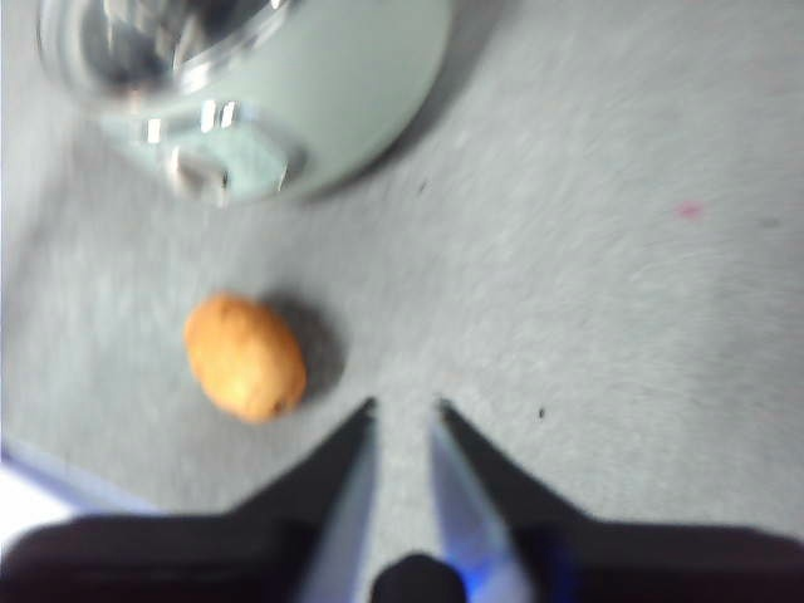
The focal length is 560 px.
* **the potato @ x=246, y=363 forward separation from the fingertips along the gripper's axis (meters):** 0.18
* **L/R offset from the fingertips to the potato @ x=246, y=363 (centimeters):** 9 left
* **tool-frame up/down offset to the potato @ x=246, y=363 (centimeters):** 8 down
